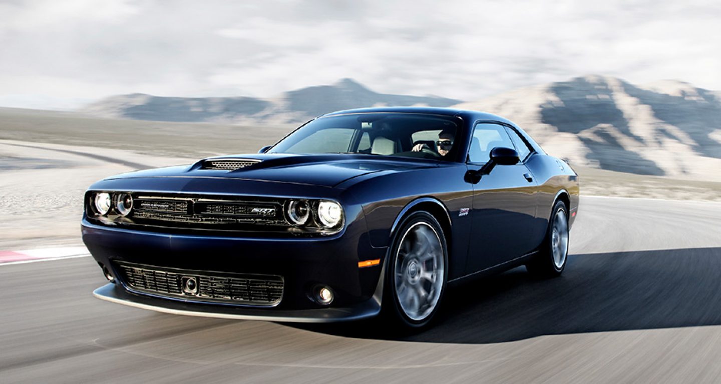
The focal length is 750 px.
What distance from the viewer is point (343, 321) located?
12.4 feet

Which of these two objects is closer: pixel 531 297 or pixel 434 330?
pixel 434 330

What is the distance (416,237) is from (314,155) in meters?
0.95

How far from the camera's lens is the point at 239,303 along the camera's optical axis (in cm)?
382

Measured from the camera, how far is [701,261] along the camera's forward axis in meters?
7.62

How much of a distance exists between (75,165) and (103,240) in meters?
24.1

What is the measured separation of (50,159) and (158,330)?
1071 inches

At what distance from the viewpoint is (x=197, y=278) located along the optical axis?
3.84m

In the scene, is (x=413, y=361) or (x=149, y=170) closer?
(x=413, y=361)

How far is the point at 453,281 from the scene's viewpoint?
15.3 feet

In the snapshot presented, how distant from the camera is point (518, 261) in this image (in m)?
5.73

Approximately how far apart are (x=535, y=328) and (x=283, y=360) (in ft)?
5.48

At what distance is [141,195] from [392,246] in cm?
139

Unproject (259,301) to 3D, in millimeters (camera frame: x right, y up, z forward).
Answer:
(-516, -558, 3822)

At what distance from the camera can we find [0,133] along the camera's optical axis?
61.1 metres

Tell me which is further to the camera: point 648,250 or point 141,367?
point 648,250

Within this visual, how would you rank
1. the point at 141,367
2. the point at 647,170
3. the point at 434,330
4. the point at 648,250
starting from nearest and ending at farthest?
the point at 141,367
the point at 434,330
the point at 648,250
the point at 647,170

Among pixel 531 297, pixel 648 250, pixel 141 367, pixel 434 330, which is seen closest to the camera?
pixel 141 367

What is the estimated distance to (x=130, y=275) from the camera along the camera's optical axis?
4148 mm

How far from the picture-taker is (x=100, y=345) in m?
3.98

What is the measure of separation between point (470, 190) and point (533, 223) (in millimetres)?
1329

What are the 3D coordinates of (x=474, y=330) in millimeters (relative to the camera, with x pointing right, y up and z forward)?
(678, -825, 4445)

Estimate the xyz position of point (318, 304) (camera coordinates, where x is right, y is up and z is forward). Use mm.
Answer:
(-214, -574, 3820)
